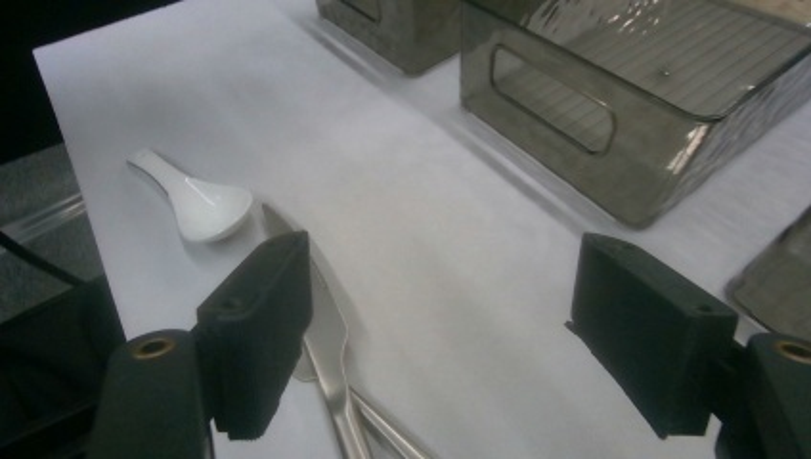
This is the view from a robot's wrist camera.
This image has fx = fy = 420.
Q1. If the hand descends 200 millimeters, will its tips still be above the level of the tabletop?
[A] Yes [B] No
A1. B

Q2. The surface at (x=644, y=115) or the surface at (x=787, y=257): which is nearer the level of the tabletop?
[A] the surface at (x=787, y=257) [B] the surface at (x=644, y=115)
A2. A

